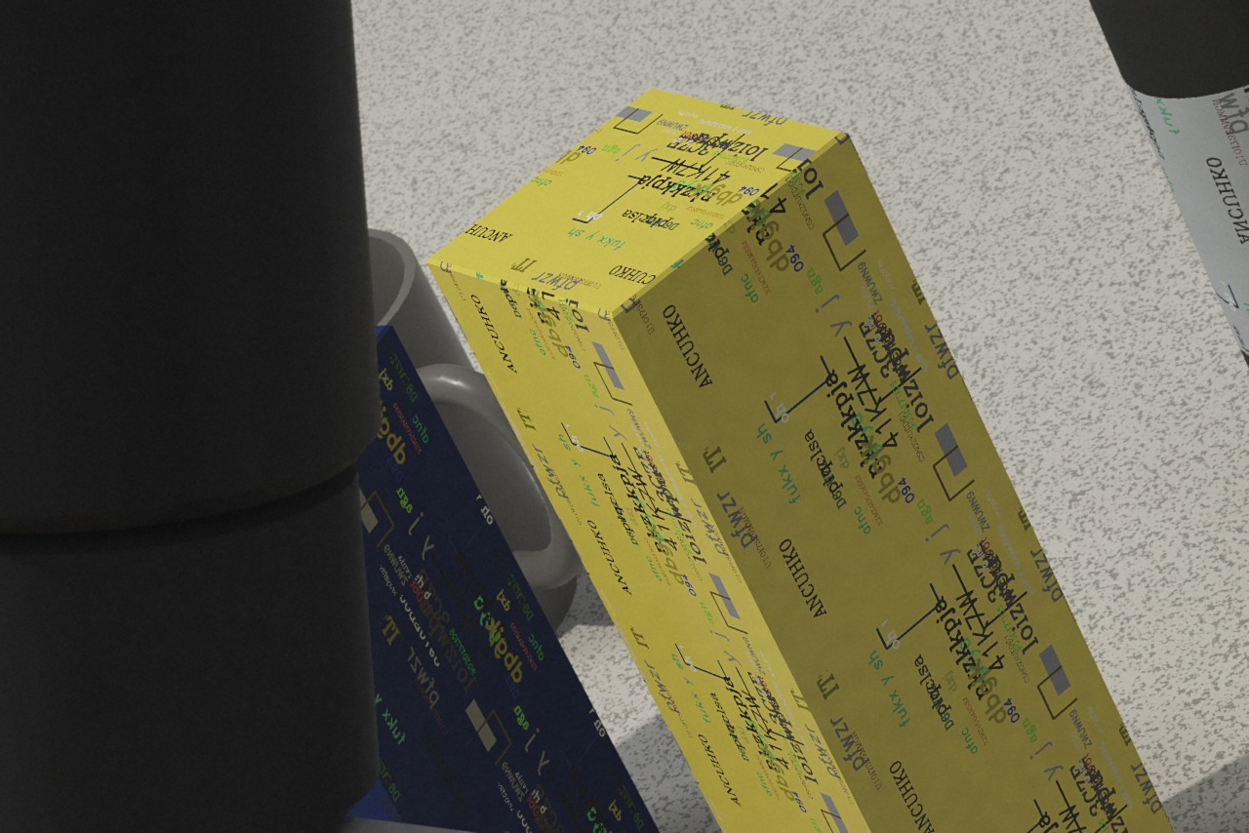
The spot at pixel column 548, row 56 is at a depth of 1.58 m.
The distance from the camera to the spot at pixel column 971, row 369 is 1.31 m.
The spot at pixel column 542, row 592 lies at roughly 1.28 m from the camera.
The estimated depth of the spot at pixel column 950, row 693 from the camera is 1.00 m.
In camera coordinates, the spot at pixel column 786, row 790 has a depth of 1.02 m.
The spot at pixel column 569, row 647 sits 1.27 m from the camera.
From the lens, the spot at pixel column 854, row 117 is about 1.46 m away.
